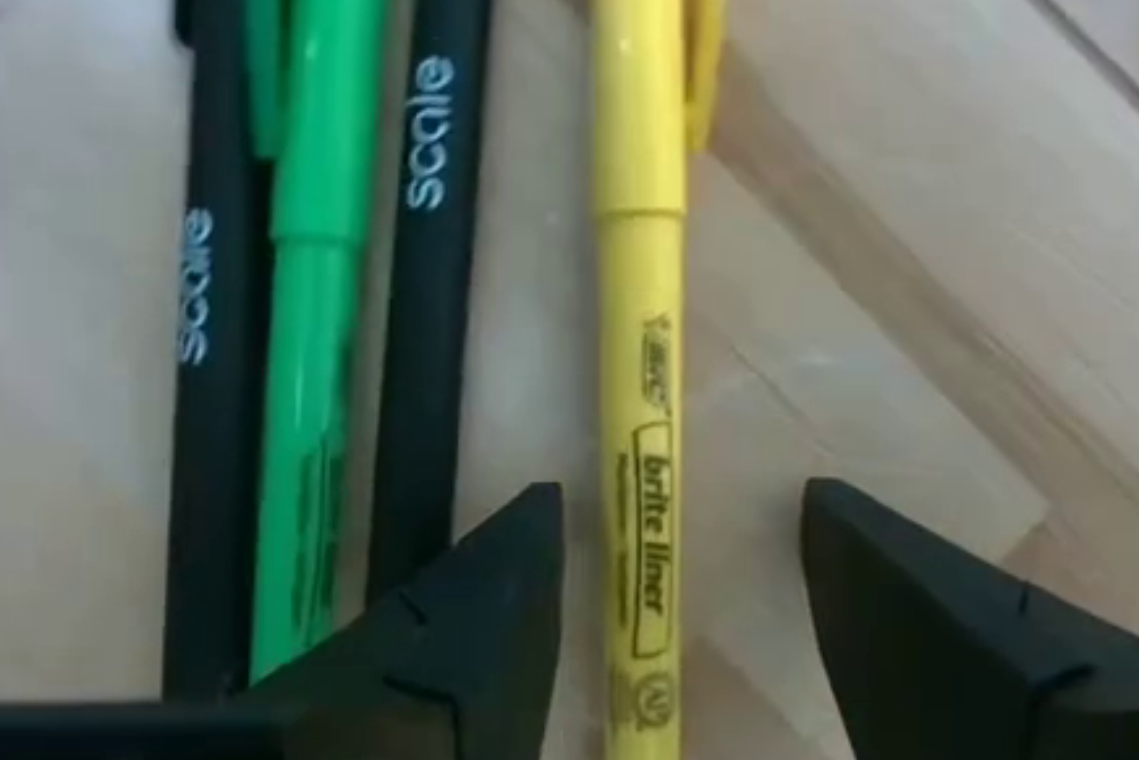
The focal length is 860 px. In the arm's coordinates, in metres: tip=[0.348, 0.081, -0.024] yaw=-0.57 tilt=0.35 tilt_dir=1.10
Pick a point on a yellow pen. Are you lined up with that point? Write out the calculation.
Yellow pen: pixel (653, 87)
Where the gripper would land: (705, 529)
Error right in the picture ≈ -0.008 m
Error up in the picture ≈ 0.051 m
Picture right, in the arm's axes = (cos(yaw), sin(yaw)) = (cos(-0.57), sin(-0.57)) = (0.842, -0.540)
Picture up, in the arm's axes = (-sin(yaw), cos(yaw)) = (0.540, 0.842)
Move = error right · picture right + error up · picture up = -0.008 · (0.842, -0.540) + 0.051 · (0.540, 0.842) = (0.021, 0.047) m
Target = tip + move = (0.348, 0.081) + (0.021, 0.047) = (0.369, 0.128) m
Distance to move = √(0.021² + 0.047²) = 0.051 m
Lined up (within 0.02 m)? 0.051 ≥ 0.02, so no
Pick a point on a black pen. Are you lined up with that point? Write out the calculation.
Black pen: pixel (412, 334)
Where the gripper would land: (705, 529)
Error right in the picture ≈ -0.035 m
Error up in the picture ≈ 0.023 m
Picture right, in the arm's axes = (cos(yaw), sin(yaw)) = (cos(-0.57), sin(-0.57)) = (0.842, -0.540)
Picture up, in the arm's axes = (-sin(yaw), cos(yaw)) = (0.540, 0.842)
Move = error right · picture right + error up · picture up = -0.035 · (0.842, -0.540) + 0.023 · (0.540, 0.842) = (-0.017, 0.038) m
Target = tip + move = (0.348, 0.081) + (-0.017, 0.038) = (0.331, 0.119) m
Distance to move = √((-0.017)² + 0.038²) = 0.042 m
Lined up (within 0.02 m)? 0.042 ≥ 0.02, so no
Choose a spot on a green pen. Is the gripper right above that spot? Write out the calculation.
Green pen: pixel (315, 114)
Where the gripper would land: (705, 529)
Error right in the picture ≈ -0.045 m
Error up in the picture ≈ 0.047 m
Picture right, in the arm's axes = (cos(yaw), sin(yaw)) = (cos(-0.57), sin(-0.57)) = (0.842, -0.540)
Picture up, in the arm's axes = (-sin(yaw), cos(yaw)) = (0.540, 0.842)
Move = error right · picture right + error up · picture up = -0.045 · (0.842, -0.540) + 0.047 · (0.540, 0.842) = (-0.013, 0.064) m
Target = tip + move = (0.348, 0.081) + (-0.013, 0.064) = (0.335, 0.145) m
Distance to move = √((-0.013)² + 0.064²) = 0.065 m
Lined up (within 0.02 m)? 0.065 ≥ 0.02, so no
